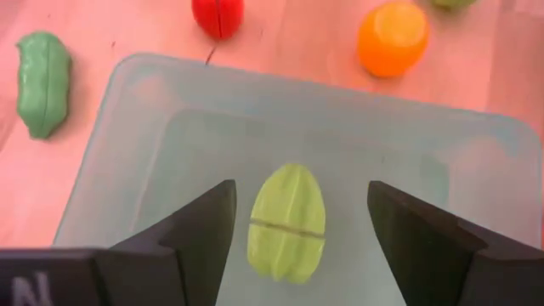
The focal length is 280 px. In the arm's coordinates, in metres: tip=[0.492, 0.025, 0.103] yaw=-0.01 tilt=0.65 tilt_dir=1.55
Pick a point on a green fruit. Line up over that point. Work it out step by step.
Green fruit: at (286, 240)
Where the gripper would land: (286, 212)
Offset right in the picture ≈ 0.000 m
Offset up in the picture ≈ -0.018 m
Picture right, in the arm's axes = (cos(yaw), sin(yaw)) = (cos(-0.01), sin(-0.01)) = (1.000, -0.010)
Picture up, in the arm's axes = (-sin(yaw), cos(yaw)) = (0.010, 1.000)
Move = offset right × picture right + offset up × picture up = 0.000 × (1.000, -0.010) + (-0.018) × (0.010, 1.000) = (0.000, -0.018) m
New position = tip + move = (0.492, 0.025) + (0.000, -0.018) = (0.492, 0.007) m
Length of the move = √(0.000² + (-0.018)²) = 0.018 m
Lined up before moving (within 0.02 m)? 0.018 < 0.02, so yes
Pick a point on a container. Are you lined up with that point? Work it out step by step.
Container: at (202, 124)
Where the gripper would land: (286, 212)
Offset right in the picture ≈ -0.066 m
Offset up in the picture ≈ 0.072 m
Picture right, in the arm's axes = (cos(yaw), sin(yaw)) = (cos(-0.01), sin(-0.01)) = (1.000, -0.010)
Picture up, in the arm's axes = (-sin(yaw), cos(yaw)) = (0.010, 1.000)
Move = offset right × picture right + offset up × picture up = -0.066 × (1.000, -0.010) + 0.072 × (0.010, 1.000) = (-0.065, 0.073) m
New position = tip + move = (0.492, 0.025) + (-0.065, 0.073) = (0.427, 0.098) m
Length of the move = √((-0.065)² + 0.073²) = 0.098 m
Lined up (within 0.02 m)? 0.098 ≥ 0.02, so no
